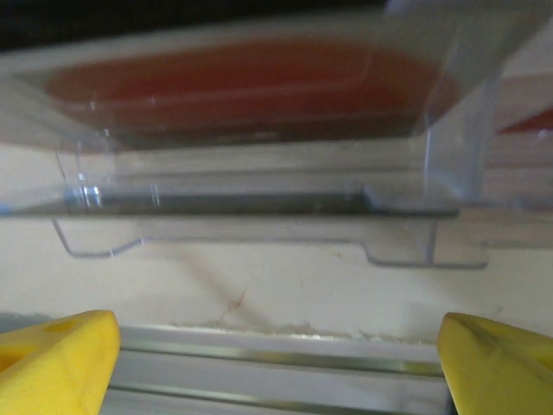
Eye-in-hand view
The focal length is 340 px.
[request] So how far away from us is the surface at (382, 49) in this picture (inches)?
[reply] roughly 3.4in
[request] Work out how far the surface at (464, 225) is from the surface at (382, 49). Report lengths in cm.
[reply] roughly 5.8cm
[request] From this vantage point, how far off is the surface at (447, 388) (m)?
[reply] roughly 0.131m
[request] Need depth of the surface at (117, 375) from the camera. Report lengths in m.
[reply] roughly 0.169m
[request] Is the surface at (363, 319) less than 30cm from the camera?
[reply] yes
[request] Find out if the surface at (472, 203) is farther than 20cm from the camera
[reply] no
